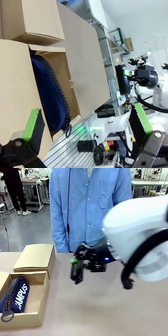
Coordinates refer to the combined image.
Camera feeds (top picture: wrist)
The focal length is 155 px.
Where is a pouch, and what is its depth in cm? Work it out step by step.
Position in the image: (50, 94)
Edges: (42, 56), (61, 129)
Apparent size = √((61 − 42)² + (129 − 56)²) = 75 px
Physical size ≈ 19.5 cm
Distance from the camera = focal length × physical size / apparent size = 155 × 19.5 / 75 = 40.3 cm
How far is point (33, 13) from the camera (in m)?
0.38
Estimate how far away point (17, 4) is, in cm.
34.9
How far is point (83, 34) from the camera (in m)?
0.97
